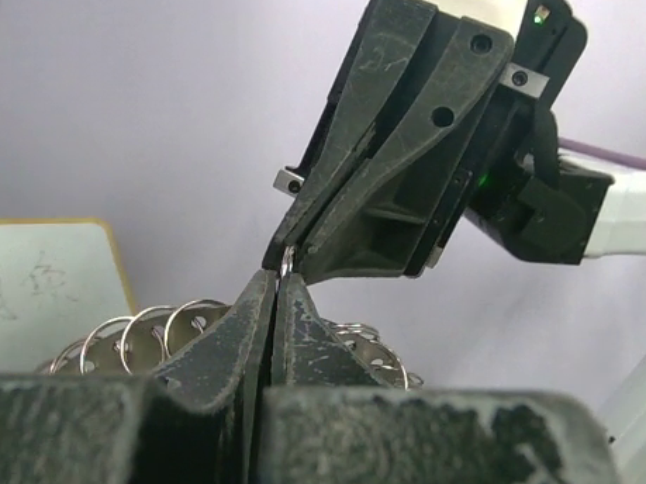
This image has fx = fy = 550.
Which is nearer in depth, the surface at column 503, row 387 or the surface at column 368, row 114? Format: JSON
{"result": "surface at column 368, row 114"}
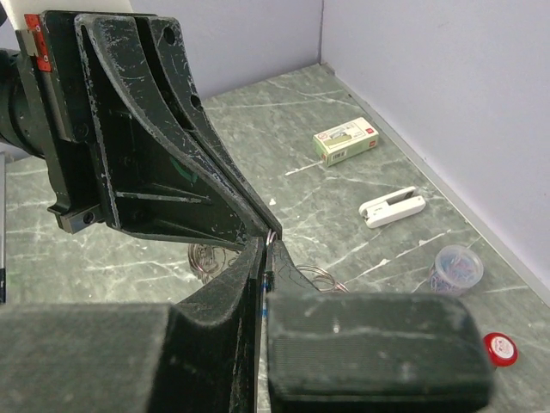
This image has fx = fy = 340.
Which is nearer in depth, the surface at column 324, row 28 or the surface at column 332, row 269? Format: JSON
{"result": "surface at column 332, row 269"}
